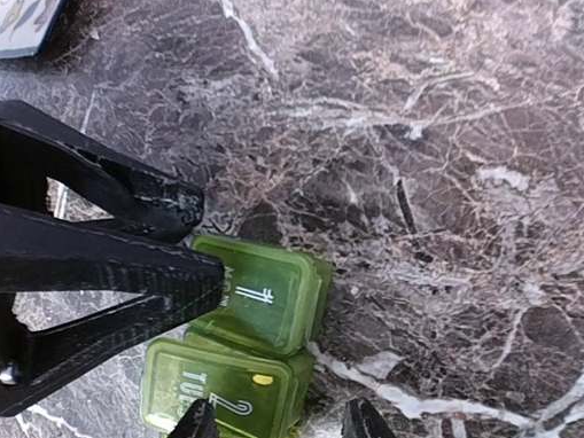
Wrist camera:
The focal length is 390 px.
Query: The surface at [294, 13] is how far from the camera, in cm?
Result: 13.8
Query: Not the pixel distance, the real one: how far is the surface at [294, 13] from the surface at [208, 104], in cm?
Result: 5.0
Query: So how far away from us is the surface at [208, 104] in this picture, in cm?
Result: 14.9
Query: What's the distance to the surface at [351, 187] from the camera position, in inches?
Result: 4.8
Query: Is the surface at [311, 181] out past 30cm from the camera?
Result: no
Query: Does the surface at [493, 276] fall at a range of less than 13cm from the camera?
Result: yes
